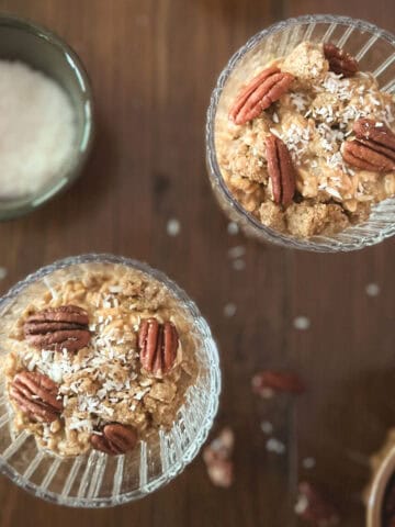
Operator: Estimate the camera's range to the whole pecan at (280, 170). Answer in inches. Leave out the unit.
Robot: 19.2
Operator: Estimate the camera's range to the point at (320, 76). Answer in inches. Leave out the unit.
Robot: 19.5
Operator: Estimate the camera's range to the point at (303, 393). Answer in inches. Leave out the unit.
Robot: 21.8
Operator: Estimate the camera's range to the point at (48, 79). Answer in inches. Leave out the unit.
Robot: 21.2
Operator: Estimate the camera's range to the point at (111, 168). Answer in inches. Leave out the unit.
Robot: 21.6
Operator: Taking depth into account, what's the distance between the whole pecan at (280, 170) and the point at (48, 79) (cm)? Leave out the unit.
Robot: 12.0
